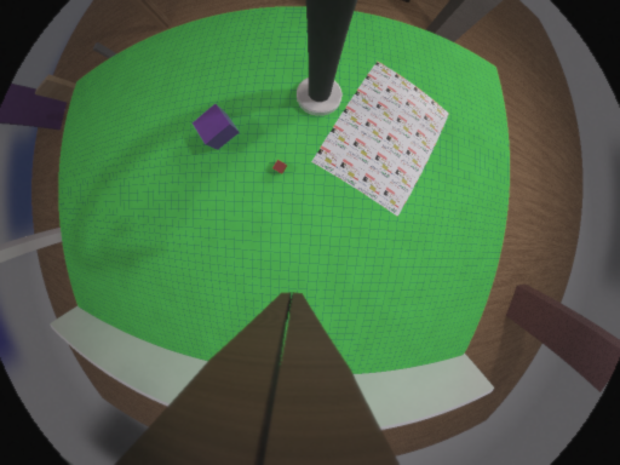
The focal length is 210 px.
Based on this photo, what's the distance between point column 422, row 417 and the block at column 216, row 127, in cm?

78

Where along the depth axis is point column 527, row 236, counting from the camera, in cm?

123

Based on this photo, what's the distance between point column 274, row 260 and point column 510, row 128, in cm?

216

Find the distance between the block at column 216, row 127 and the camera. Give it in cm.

32

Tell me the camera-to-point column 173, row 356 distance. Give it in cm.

46

